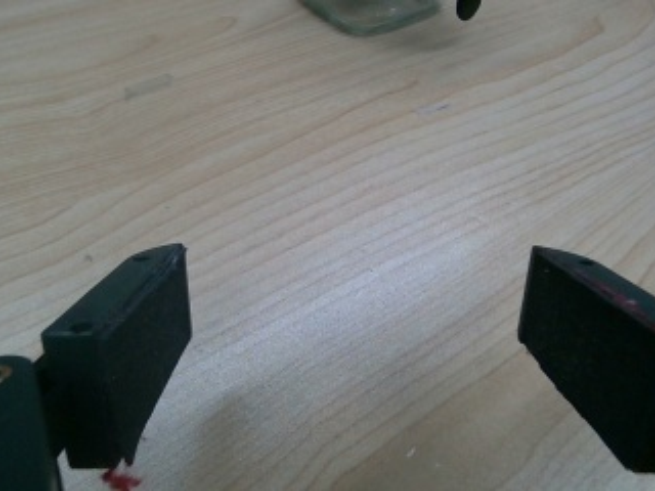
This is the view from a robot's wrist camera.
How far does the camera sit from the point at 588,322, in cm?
about 7.7cm
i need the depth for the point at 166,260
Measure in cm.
about 8.5cm
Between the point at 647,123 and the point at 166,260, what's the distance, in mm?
about 215mm
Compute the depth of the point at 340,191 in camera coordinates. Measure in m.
about 0.163m
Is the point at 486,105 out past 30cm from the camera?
no
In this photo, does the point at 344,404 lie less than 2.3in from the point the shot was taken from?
no
